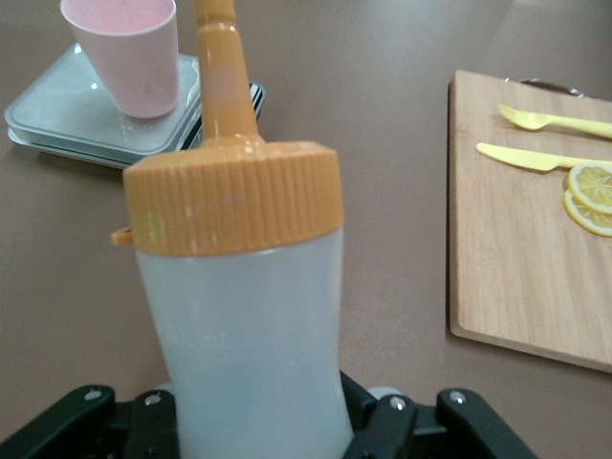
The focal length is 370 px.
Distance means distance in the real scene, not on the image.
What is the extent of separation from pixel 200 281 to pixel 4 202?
336 millimetres

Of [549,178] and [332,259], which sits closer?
[332,259]

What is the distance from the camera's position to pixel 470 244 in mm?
308

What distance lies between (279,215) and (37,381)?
25.9 centimetres

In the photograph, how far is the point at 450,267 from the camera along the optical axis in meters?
0.307

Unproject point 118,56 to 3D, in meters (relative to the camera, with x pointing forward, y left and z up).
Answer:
(0.263, 0.136, 0.125)

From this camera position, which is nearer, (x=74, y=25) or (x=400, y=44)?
(x=74, y=25)

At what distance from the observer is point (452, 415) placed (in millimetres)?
97

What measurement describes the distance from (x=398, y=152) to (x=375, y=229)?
0.103 m

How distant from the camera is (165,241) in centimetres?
7.0

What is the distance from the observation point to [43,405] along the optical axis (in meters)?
0.231

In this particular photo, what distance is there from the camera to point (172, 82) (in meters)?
0.307

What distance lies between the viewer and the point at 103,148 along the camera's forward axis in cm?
30.8

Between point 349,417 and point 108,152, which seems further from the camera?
point 108,152

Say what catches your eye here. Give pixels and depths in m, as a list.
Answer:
- bottle (244, 315): 0.075 m

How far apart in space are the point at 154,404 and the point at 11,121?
32.4cm

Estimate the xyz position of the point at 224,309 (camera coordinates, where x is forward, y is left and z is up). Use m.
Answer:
(0.074, 0.017, -0.016)

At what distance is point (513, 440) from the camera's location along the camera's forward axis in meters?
0.087
